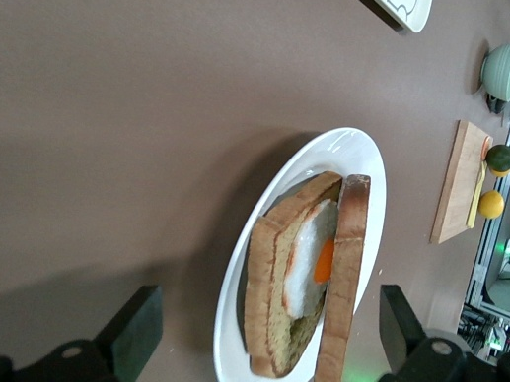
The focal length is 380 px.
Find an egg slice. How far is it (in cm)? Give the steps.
Pixel: (304, 292)
Edge pixels: (297, 318), (323, 200)
Size in the image = sqrt((323 - 297)^2 + (318 - 200)^2) = 121 px
True size ≈ 8.8 cm
Distance = focal length * true size / size in the image = 380 * 8.8 / 121 = 27.6 cm
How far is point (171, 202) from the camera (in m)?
0.21
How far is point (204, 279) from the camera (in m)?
0.24
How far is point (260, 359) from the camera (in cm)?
25.9
